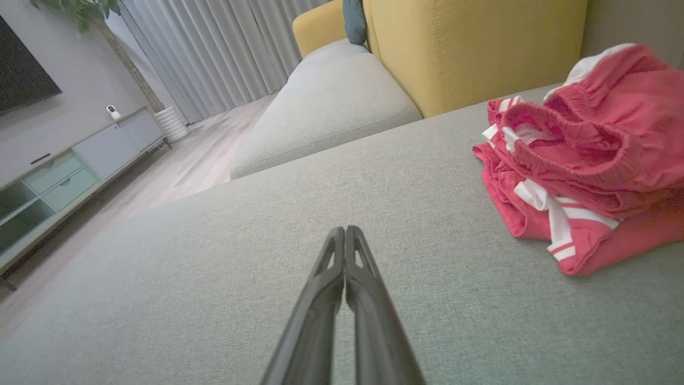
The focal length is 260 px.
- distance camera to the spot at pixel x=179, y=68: 345 cm
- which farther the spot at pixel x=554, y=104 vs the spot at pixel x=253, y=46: the spot at pixel x=253, y=46
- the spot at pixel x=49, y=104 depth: 212 cm
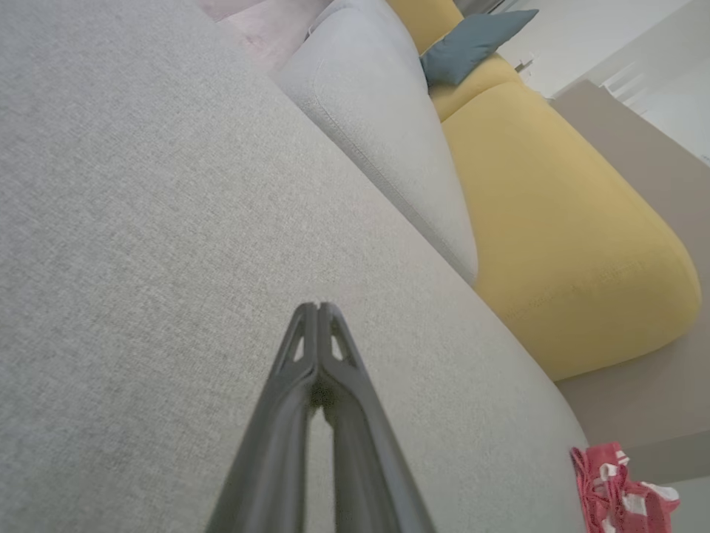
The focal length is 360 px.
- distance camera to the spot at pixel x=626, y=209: 78 cm
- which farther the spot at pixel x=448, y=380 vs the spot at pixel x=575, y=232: the spot at pixel x=575, y=232
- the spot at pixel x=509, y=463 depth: 35 cm
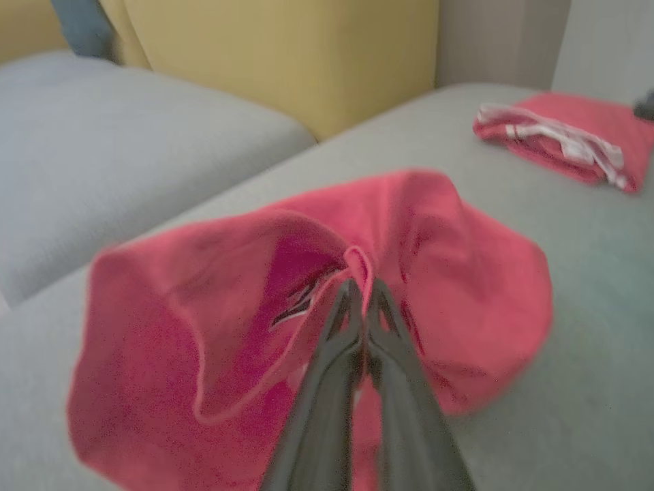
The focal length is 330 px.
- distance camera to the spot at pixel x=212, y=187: 58 cm
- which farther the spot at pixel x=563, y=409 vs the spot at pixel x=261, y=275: the spot at pixel x=563, y=409
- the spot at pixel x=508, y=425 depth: 18 cm
